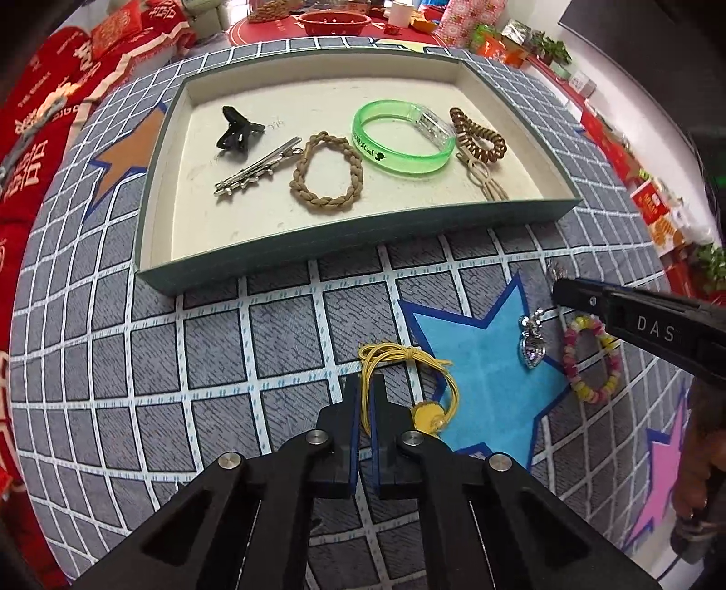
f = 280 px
depth of the point at (237,445)
In mm, please. Reply in plain English.
The range from the camera to the point at (237,445) is 92 mm.
If I drew a straight line from the point at (350,197) to the point at (262,205), how long would it be (mm)? Reply in plain English.
Straight-line distance, the point at (350,197) to the point at (262,205): 42 mm.
Give an estimate of the distance between the point at (298,457) and the point at (503,220). In mm, please. Reply in plain English.
The distance from the point at (298,457) to the point at (503,220) is 143 mm.
In this picture, how far from the camera is the point at (298,457) (mm)? Reply in plain English.
The camera is separated from the point at (298,457) by 67 mm.
Taking depth into account, what's the distance between the point at (471,474) and the point at (377,520) (mm)? Reply in plain English.
As the crow flies, the point at (471,474) to the point at (377,520) is 53 mm.
Which one is closer to the lens, the point at (350,197) or the point at (471,474), in this image? Reply in plain English.
Between the point at (350,197) and the point at (471,474), the one closer to the camera is the point at (471,474).
